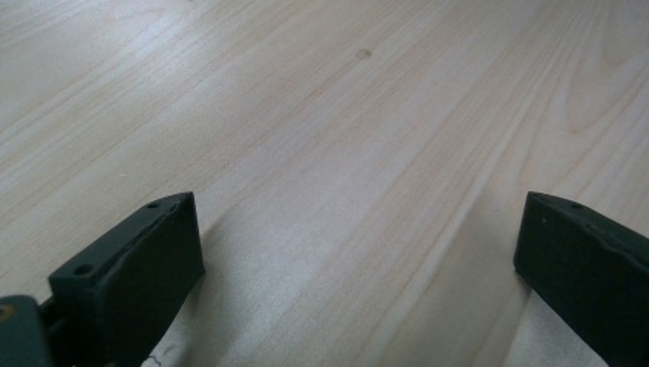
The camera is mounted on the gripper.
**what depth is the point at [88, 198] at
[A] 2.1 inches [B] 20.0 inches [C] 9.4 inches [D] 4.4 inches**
[D]

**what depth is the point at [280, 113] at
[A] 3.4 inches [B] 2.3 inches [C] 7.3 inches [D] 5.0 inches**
[D]

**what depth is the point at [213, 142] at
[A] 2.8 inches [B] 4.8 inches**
[B]

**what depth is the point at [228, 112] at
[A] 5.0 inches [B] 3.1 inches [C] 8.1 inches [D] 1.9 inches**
[A]

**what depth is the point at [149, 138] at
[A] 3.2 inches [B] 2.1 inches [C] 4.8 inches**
[C]

